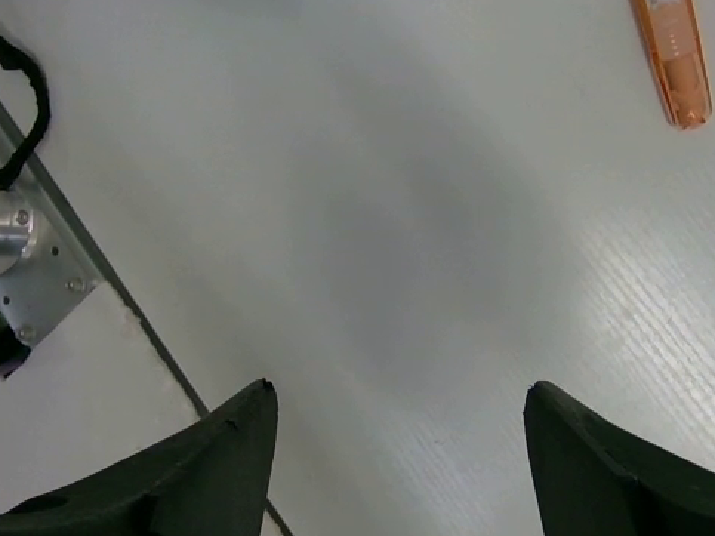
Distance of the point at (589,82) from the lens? In camera coordinates, the point at (589,82) has a depth of 322 mm.
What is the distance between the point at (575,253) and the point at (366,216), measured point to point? A straight line from the point at (575,253) to the point at (366,216) would be 129 mm long.
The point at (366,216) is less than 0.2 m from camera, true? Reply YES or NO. NO.
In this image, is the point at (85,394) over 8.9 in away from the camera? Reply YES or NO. YES.
